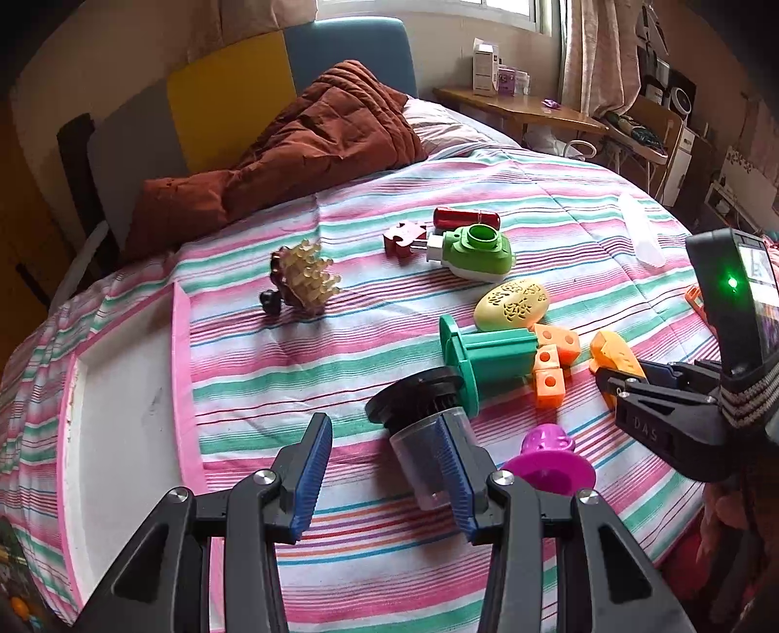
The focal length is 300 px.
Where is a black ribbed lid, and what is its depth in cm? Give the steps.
Position in the image: (428, 392)
Edges: (369, 419), (462, 378)
Size in pixels = sqrt((462 - 369)**2 + (419 - 378)**2) = 102 px
Real size ~ 5.5 cm
Depth = focal length * real size / size in pixels = 300 * 5.5 / 102 = 16.2 cm
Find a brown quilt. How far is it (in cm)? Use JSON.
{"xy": [344, 130], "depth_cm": 38.5}
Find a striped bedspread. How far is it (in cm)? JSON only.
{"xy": [382, 566], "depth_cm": 13.2}
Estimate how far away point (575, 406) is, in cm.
18.0
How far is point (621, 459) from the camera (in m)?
0.149
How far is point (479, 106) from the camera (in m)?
0.711
